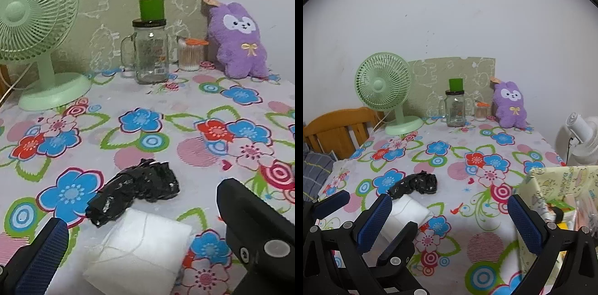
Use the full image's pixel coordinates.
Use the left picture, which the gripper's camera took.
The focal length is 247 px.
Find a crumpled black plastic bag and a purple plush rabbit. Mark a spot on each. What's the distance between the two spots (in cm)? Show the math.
Crumpled black plastic bag: at (134, 190), depth: about 24.6 cm
Purple plush rabbit: at (238, 39), depth: about 52.0 cm
Gap in the image plane: about 37.4 cm
Depth gap = 52.0 - 24.6 = 27.4 cm
Total distance = sqrt(gap in the image plane^2 + depth gap^2) = sqrt(37.4^2 + 27.4^2) = 46.4 cm
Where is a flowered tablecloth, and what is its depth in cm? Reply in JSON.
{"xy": [156, 128], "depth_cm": 38.3}
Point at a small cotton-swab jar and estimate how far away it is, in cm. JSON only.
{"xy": [190, 55], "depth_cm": 56.7}
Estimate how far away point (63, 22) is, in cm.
36.1
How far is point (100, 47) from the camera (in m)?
0.585
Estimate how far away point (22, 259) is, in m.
0.077
